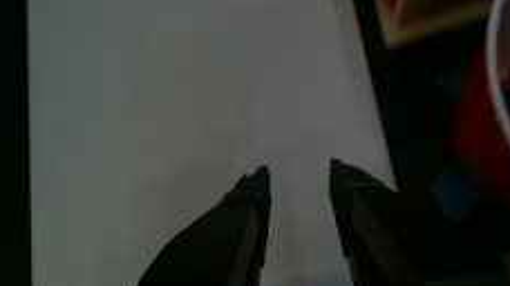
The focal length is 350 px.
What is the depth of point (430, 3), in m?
0.224
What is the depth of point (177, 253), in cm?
8.3
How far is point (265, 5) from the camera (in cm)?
26.8
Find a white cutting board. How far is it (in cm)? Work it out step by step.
Location: (157, 81)
Edge pixels: (33, 143), (384, 137)
Span in the image = √((384 − 33)² + (143 − 137)²) = 351 px
True span ≈ 27.1 cm
Distance from the camera = focal length × true span / span in the image = 350 × 27.1 / 351 = 27.0 cm
